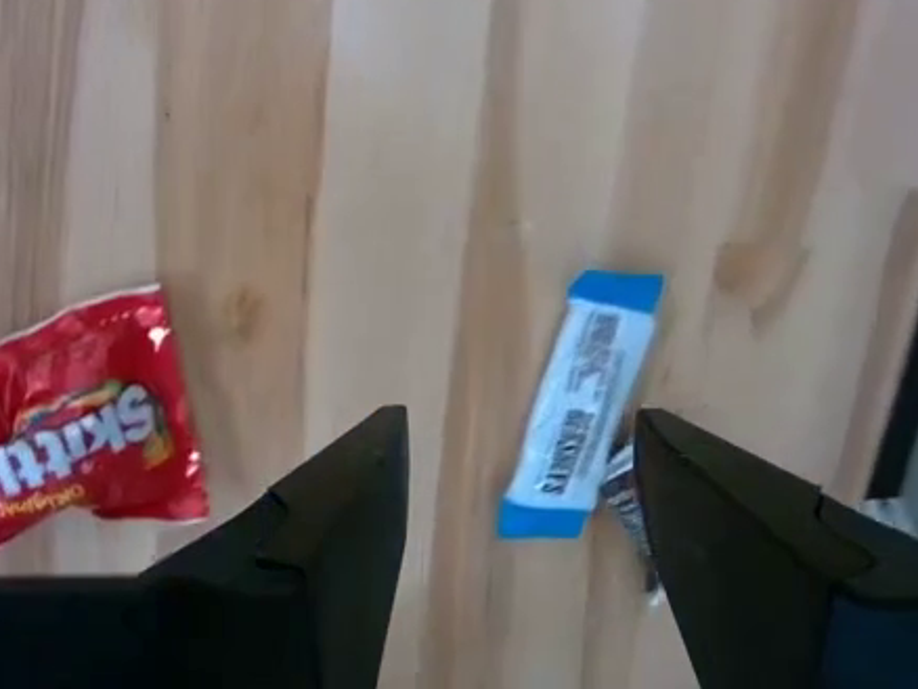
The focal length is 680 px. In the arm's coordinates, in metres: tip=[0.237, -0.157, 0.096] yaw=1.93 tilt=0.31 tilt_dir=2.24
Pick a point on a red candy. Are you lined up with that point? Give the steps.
Red candy: at (49, 430)
Where the gripper would land: (398, 301)
Offset right in the picture ≈ -0.093 m
Offset up in the picture ≈ -0.023 m
Picture right, in the arm's axes = (cos(yaw), sin(yaw)) = (cos(1.93), sin(1.93)) = (-0.352, 0.936)
Picture up, in the arm's axes = (-sin(yaw), cos(yaw)) = (-0.936, -0.352)
Move = offset right * picture right + offset up * picture up = -0.093 * (-0.352, 0.936) + (-0.023) * (-0.936, -0.352) = (0.054, -0.079) m
New position = tip + move = (0.237, -0.157) + (0.054, -0.079) = (0.291, -0.236) m
Distance to move = sqrt(0.054^2 + (-0.079)^2) = 0.096 m
Lined up (within 0.02 m)? 0.096 >= 0.02, so no
